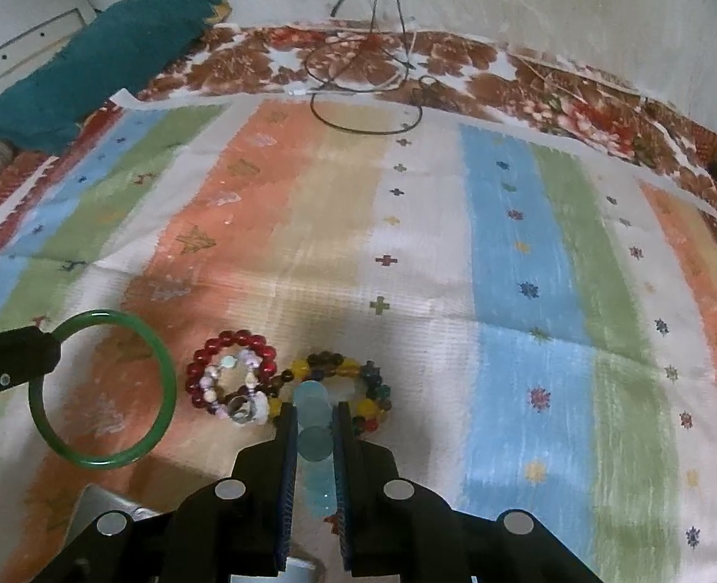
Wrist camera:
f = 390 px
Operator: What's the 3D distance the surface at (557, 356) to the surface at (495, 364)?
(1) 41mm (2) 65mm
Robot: 2
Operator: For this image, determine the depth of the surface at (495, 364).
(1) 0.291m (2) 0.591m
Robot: 1
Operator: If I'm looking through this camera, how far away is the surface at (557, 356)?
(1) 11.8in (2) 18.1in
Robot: 1
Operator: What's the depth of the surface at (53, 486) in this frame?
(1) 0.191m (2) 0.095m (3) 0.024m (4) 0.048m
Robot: 1
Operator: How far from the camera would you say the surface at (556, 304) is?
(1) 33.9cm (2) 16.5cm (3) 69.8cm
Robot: 1
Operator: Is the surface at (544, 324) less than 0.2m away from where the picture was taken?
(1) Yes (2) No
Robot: 2
